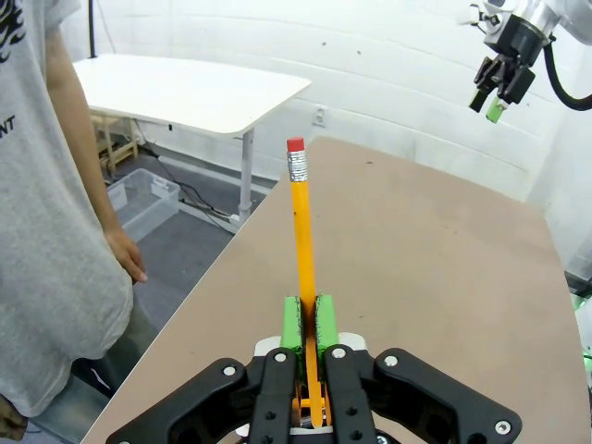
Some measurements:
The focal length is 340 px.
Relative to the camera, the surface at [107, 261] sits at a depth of 0.426 meters.
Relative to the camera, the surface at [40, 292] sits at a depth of 0.306 meters.
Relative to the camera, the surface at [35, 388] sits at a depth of 0.315 meters.
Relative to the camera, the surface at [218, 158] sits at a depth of 2.186 meters.
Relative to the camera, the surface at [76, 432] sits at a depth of 0.417 meters.
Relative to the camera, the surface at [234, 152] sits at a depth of 2.104 meters.
